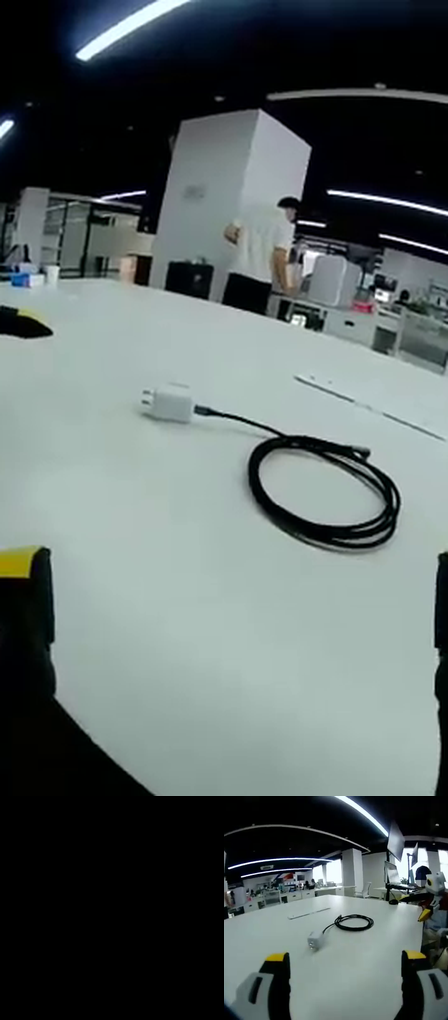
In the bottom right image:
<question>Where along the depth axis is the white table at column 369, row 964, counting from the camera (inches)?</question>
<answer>7.3 in</answer>
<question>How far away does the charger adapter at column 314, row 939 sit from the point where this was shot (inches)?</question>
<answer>9.9 in</answer>
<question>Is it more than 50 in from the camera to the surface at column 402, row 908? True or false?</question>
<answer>false</answer>
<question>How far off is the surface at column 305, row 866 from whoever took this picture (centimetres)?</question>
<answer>670.4 cm</answer>
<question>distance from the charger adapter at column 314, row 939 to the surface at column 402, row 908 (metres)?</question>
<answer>0.605 m</answer>
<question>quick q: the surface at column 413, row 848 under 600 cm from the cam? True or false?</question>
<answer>true</answer>
